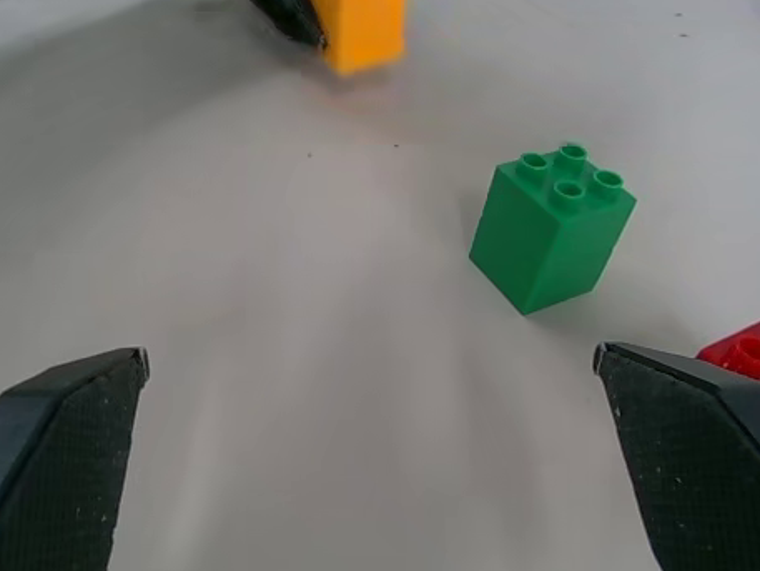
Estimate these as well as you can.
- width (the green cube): 4.4 centimetres
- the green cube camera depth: 19.9 centimetres
